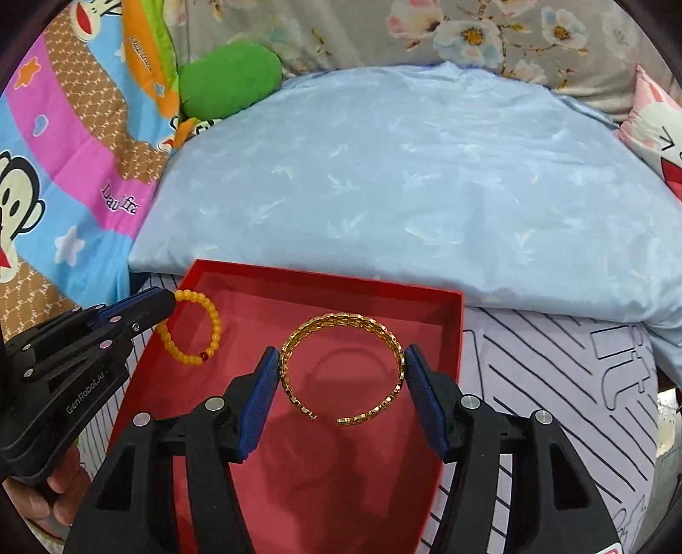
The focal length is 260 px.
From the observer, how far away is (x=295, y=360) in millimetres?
205

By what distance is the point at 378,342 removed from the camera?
202 mm

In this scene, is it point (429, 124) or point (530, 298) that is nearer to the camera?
point (530, 298)

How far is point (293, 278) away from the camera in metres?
0.205

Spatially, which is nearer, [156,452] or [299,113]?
[156,452]

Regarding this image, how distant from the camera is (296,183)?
29.2 cm

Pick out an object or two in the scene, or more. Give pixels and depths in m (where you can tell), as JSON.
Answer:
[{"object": "red tray", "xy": [454, 337], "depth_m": 0.160}, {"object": "gold open cuff bangle", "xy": [341, 320]}, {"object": "striped sheet", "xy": [533, 375], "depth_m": 0.158}]

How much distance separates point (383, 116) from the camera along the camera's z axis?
0.384 metres

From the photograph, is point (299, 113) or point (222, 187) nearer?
point (222, 187)

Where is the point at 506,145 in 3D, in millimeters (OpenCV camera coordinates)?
(239, -206, 289)

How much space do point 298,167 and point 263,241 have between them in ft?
0.437

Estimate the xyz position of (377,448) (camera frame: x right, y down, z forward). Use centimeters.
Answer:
(2.4, 11.1, 15.6)

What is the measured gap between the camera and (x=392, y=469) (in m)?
0.145

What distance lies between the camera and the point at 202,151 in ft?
1.487

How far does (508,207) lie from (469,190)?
1.79 inches

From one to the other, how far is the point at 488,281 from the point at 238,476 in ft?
0.803

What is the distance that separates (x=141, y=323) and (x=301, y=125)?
0.431 m

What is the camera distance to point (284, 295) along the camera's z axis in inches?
9.03
